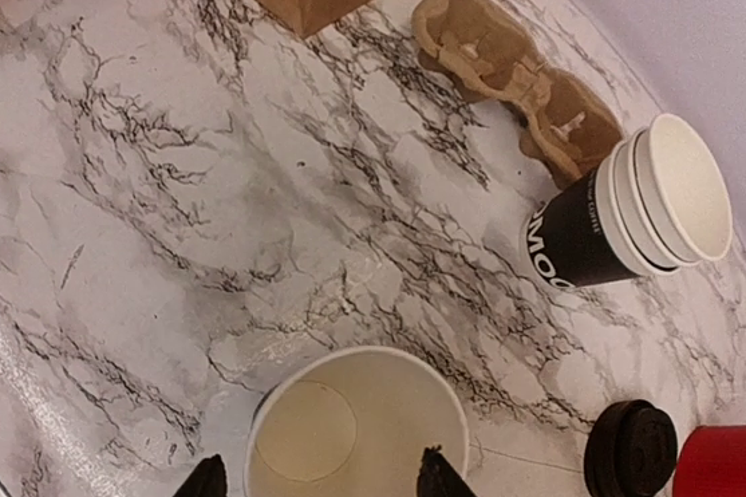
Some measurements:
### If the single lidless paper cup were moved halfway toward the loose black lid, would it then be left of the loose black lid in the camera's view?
yes

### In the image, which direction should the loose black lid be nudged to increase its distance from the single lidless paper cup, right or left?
right

